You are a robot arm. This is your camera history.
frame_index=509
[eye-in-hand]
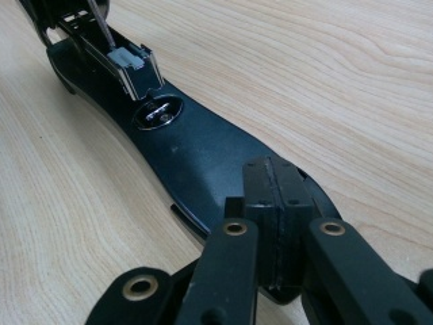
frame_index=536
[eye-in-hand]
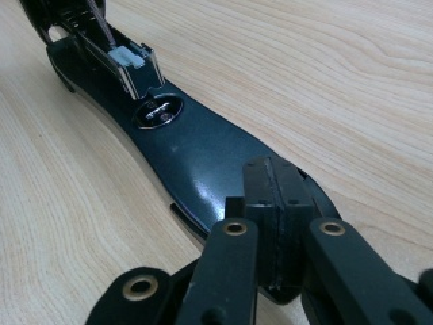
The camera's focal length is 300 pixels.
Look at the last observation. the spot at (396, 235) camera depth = 10.9 cm
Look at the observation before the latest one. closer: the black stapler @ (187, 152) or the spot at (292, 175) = The spot at (292, 175)
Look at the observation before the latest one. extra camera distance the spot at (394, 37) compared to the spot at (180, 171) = 5.9 cm
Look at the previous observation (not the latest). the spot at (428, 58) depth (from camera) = 17.1 cm
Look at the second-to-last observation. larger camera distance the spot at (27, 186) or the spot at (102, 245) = The spot at (27, 186)
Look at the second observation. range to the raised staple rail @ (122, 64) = 14.3 cm
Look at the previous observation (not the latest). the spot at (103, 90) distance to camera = 17.2 cm
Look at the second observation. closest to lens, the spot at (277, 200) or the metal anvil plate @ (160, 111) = The spot at (277, 200)
